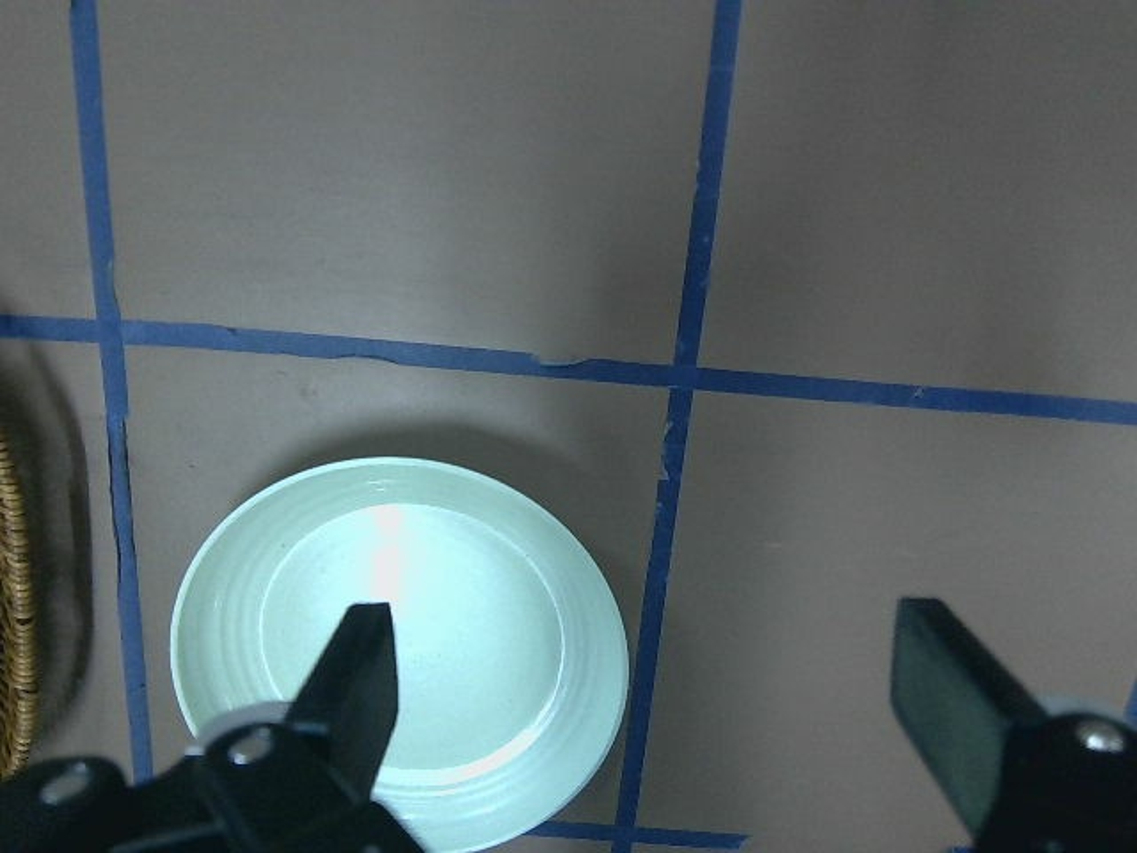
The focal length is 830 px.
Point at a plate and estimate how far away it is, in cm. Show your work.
Position in the image: (510, 644)
Endpoints: (209, 539), (611, 739)
Apparent size = sqrt((611 - 209)^2 + (739 - 539)^2) = 449 px
True size: about 19.1 cm
Distance from the camera = focal length * true size / apparent size = 830 * 19.1 / 449 = 35.3 cm
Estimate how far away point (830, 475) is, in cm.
36.1
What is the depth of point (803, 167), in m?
0.33
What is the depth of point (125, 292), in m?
0.34
